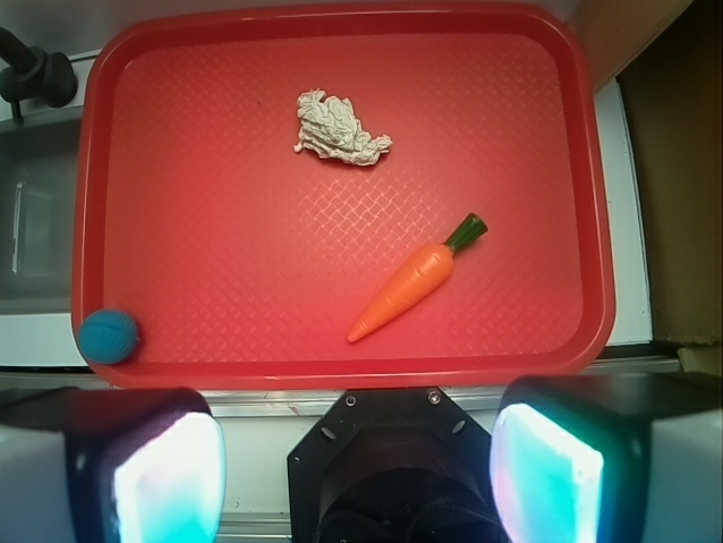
- More than 51 centimetres between the camera and the spot at pixel column 171, row 110?
= No
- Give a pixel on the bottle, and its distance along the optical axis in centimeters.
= Bottle not found
- How far from the camera would you say the paper is in centimeters?
= 28.1
- What's the depth to the blue ball in centimeters?
= 25.2
- Does the photo show a carrot?
= Yes
- Any red tray in view?
= Yes
